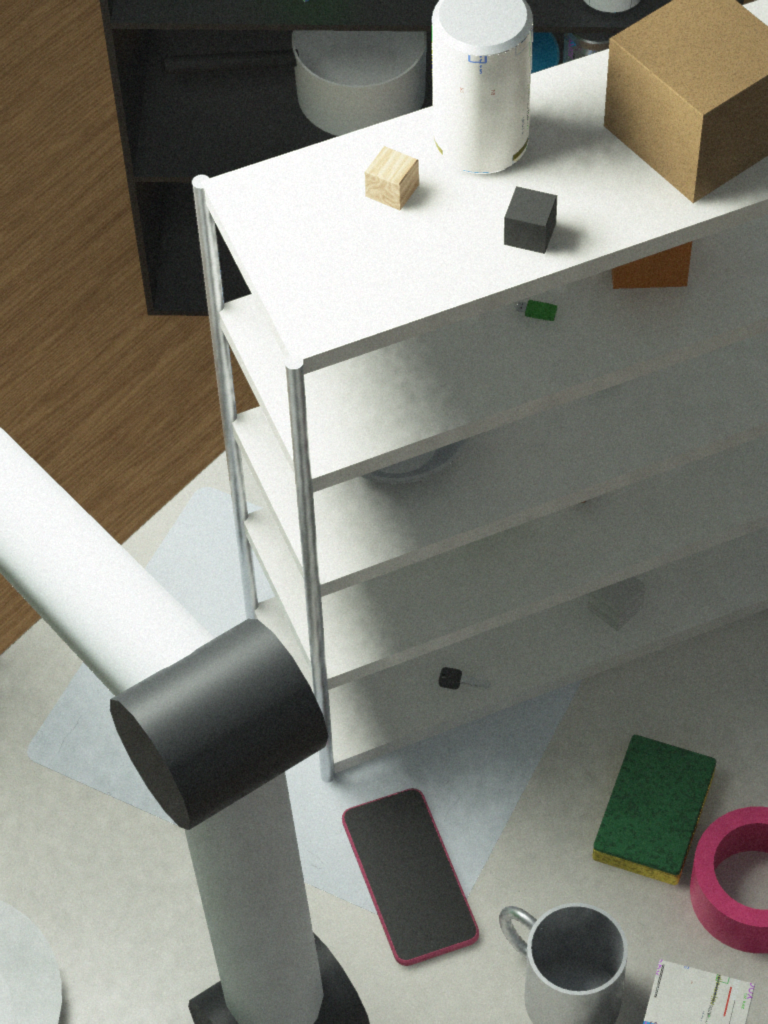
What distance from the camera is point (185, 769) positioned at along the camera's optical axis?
1515 millimetres

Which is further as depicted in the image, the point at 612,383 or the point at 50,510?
the point at 612,383

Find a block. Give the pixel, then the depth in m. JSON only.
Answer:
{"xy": [530, 219], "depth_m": 1.704}

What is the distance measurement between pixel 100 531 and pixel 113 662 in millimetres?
130

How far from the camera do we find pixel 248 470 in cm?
231.5

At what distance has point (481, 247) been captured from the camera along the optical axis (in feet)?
5.672

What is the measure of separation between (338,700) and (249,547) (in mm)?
150

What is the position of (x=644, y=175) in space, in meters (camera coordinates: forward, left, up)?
(1.763, -0.179, 0.231)

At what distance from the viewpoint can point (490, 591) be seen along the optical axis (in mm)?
2053

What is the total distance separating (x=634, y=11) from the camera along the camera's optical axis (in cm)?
300.5

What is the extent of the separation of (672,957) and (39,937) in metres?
0.501

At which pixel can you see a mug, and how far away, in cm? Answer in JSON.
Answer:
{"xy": [570, 963], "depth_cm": 202.9}

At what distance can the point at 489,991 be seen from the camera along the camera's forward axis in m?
2.021

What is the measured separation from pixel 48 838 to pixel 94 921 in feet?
0.283

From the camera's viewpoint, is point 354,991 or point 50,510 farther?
point 354,991

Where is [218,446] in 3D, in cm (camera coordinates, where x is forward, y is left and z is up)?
(333.0, 21.5, 8.5)

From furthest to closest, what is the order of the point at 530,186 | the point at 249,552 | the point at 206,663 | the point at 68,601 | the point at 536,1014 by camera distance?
the point at 249,552 > the point at 536,1014 > the point at 530,186 > the point at 68,601 > the point at 206,663

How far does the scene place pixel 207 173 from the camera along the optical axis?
3.232 metres

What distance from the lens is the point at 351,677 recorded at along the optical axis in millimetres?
2023
